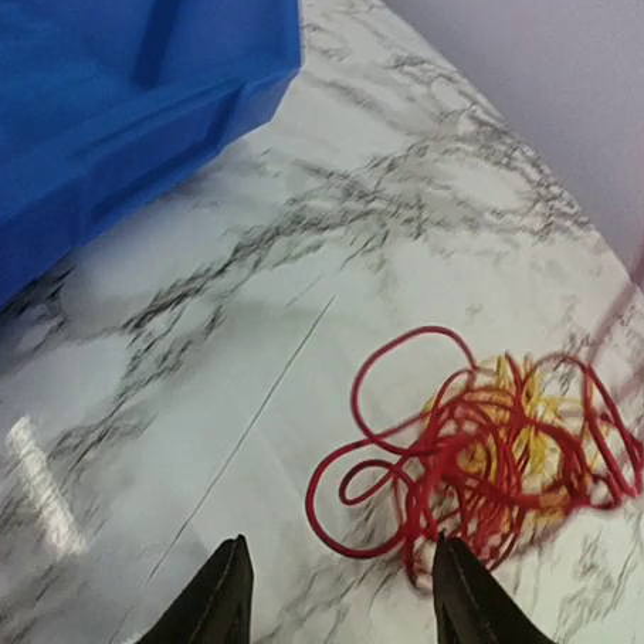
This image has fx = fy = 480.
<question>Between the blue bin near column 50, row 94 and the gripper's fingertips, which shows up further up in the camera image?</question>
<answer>the blue bin near column 50, row 94</answer>
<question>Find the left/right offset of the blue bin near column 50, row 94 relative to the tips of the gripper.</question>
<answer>left by 0.130 m</answer>
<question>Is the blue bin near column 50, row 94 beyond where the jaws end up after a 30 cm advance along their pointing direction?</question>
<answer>no</answer>
